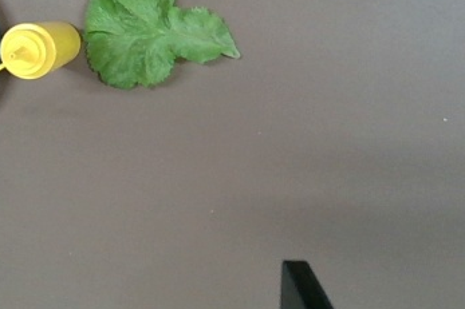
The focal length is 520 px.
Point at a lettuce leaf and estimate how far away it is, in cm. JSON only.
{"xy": [140, 34], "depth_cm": 56.5}
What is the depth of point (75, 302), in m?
0.616
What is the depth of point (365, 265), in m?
0.602
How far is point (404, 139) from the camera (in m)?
0.583
